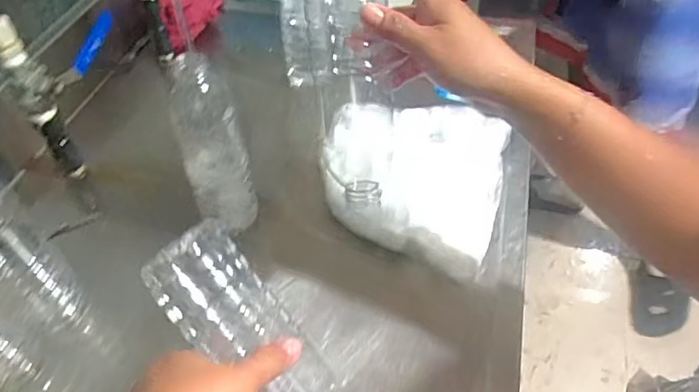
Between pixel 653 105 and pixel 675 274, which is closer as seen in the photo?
pixel 675 274

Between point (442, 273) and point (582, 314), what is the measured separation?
3.648 feet

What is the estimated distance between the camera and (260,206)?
0.626 metres

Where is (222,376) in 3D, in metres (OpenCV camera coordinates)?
(-0.067, 0.096, 0.299)

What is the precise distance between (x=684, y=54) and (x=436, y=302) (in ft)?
2.610

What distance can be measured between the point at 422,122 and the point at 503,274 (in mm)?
212

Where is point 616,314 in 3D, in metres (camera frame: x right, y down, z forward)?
(0.712, 0.316, 1.500)

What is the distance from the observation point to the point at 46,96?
590 mm

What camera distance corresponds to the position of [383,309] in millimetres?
553

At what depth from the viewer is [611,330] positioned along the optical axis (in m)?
1.482

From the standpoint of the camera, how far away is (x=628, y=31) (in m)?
1.100

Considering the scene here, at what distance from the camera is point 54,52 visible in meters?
0.820

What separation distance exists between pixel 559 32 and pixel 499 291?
911mm

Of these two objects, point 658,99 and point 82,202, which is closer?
point 82,202

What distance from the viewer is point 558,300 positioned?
1546 mm

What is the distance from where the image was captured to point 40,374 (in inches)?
20.80

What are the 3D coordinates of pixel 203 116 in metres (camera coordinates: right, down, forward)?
(-0.132, -0.073, 0.512)

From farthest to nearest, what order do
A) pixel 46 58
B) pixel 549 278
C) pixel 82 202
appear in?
pixel 549 278, pixel 46 58, pixel 82 202

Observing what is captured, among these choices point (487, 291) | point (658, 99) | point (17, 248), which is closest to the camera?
point (17, 248)

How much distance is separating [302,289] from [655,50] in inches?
32.91

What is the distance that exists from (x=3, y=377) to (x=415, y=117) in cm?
49.8

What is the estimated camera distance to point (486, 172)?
0.621 meters

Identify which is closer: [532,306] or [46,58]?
[46,58]
